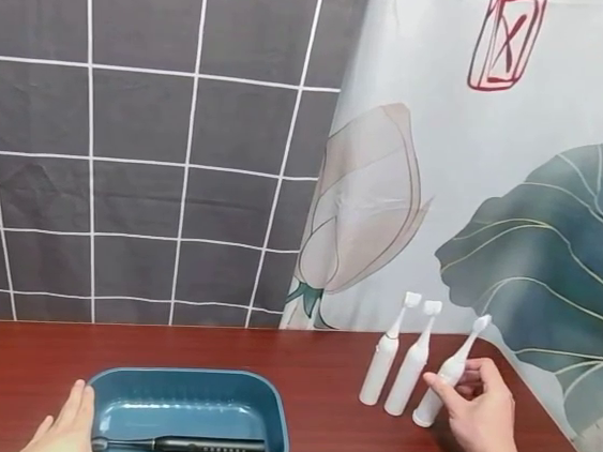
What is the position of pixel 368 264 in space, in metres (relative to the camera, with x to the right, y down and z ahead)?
(0.096, 0.066, 0.782)

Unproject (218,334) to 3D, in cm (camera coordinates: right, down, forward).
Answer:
(-13.6, 20.0, 81.2)

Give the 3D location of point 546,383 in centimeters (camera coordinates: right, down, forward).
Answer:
(34.4, 25.3, 79.1)

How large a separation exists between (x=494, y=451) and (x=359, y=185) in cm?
37.9

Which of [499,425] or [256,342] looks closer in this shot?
[499,425]

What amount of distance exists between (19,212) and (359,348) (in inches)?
22.26

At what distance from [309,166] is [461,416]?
37.8cm

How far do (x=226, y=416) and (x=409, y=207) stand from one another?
0.40 metres

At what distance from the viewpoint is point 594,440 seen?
2.328 ft

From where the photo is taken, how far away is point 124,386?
608mm

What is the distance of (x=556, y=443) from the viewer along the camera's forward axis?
716 millimetres

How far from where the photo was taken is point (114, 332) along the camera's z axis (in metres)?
0.76

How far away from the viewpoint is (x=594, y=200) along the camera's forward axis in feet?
2.47

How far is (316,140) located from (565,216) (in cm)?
37.9

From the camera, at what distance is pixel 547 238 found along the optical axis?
822mm

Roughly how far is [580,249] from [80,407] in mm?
688

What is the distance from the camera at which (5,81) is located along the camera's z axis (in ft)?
1.78

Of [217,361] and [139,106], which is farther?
[217,361]

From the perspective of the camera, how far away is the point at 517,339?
864mm

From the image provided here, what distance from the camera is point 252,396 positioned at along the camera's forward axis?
2.059 ft

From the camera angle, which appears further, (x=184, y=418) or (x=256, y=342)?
(x=256, y=342)
